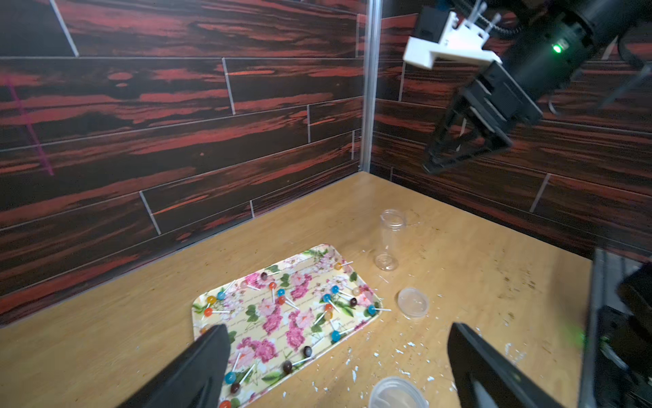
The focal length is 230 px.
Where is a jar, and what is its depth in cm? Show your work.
Pixel: (392, 218)
Endpoints: (386, 270), (394, 209)
Size in the image = sqrt((394 - 386)**2 + (270 - 209)**2) = 62 px
Physical size ~ 13.1 cm
Depth = focal length * physical size / size in the image = 230 * 13.1 / 62 = 48.6 cm
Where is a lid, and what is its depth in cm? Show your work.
Pixel: (413, 301)
Endpoints: (397, 302), (429, 302)
Size in the image = 429 - 397 = 32 px
Physical size ~ 5.9 cm
Depth = focal length * physical size / size in the image = 230 * 5.9 / 32 = 42.4 cm
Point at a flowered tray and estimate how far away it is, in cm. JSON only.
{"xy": [272, 330], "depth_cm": 38.1}
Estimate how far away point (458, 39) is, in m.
0.225
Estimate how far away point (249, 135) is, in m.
0.597
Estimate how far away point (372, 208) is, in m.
0.701
